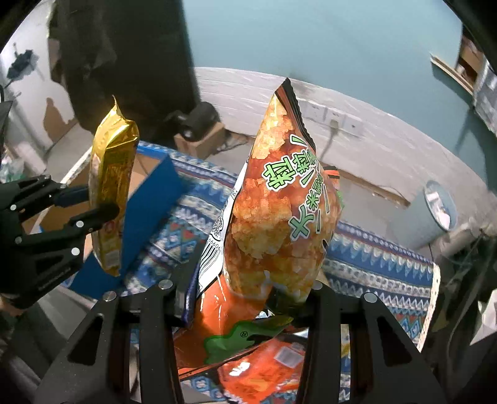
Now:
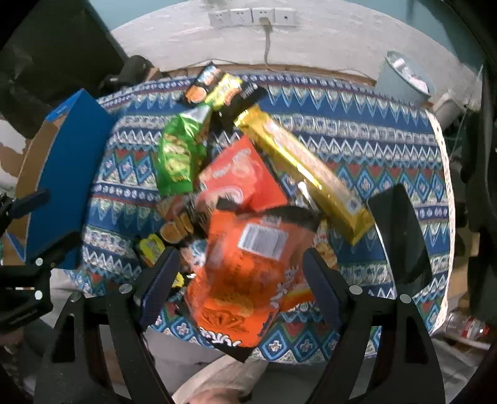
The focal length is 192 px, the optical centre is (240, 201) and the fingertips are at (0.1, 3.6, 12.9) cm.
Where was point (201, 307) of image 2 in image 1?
[235, 381]
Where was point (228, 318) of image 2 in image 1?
[249, 390]
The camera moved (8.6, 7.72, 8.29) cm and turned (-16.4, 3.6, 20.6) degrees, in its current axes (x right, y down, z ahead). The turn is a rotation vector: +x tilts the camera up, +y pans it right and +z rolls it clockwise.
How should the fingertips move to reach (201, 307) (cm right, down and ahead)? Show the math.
Same point in image 1: (235, 381)
Lens distortion: too large to triangulate
Depth by eye ≈ 13.8 cm
Right of the camera ≈ -3.2 cm
Down from the camera ≈ 8.8 cm
From the fingertips = (right, down, depth) - fingertips = (-3.2, 8.8, 13.8) - (0.1, 3.6, 12.9) = (-3.3, 5.2, 0.9) cm
Between the fingers? no
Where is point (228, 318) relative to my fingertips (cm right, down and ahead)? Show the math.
Same point in image 1: (249, 390)
Lens distortion: too large to triangulate
Depth by eye ≈ 13.6 cm
Right of the camera ≈ -1.0 cm
Down from the camera ≈ 9.6 cm
From the fingertips = (right, down, depth) - fingertips = (-1.0, 9.6, 13.6) - (0.1, 3.6, 12.9) = (-1.1, 6.0, 0.7) cm
Between the fingers? no
